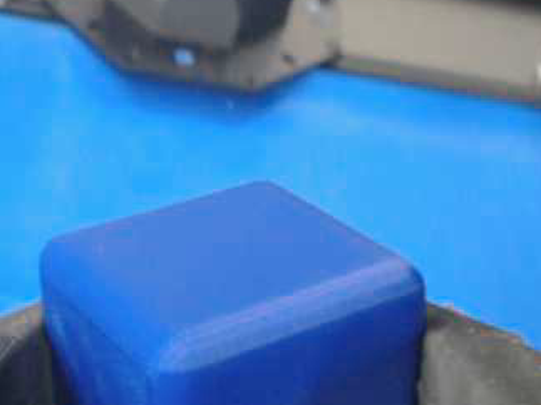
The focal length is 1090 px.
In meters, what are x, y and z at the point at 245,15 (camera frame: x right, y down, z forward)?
(-0.016, -0.117, 0.695)

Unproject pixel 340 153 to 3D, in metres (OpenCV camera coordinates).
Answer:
(0.043, -0.030, 0.680)

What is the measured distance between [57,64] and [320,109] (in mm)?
168

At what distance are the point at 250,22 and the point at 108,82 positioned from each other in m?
0.10

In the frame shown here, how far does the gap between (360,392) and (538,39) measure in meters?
0.72

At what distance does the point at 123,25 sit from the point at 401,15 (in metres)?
0.21

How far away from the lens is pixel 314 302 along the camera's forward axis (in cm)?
12.6

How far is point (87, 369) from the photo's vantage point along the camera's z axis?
13.2cm

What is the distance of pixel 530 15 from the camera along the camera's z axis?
833 mm

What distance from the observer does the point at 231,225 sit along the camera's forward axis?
14.4 cm

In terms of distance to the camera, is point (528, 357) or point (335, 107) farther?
point (335, 107)

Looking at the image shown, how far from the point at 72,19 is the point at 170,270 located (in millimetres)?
586

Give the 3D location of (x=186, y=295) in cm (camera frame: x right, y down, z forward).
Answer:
(-1.0, 1.1, 12.6)

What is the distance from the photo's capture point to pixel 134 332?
0.397 feet

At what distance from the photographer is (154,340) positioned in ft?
0.39

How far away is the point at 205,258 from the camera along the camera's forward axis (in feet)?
0.44

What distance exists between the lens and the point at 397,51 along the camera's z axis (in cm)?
76.6

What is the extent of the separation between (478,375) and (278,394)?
0.02m

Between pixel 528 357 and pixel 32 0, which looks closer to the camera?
pixel 528 357

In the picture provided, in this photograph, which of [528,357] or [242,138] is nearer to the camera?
[528,357]

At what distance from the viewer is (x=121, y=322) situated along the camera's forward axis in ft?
0.40
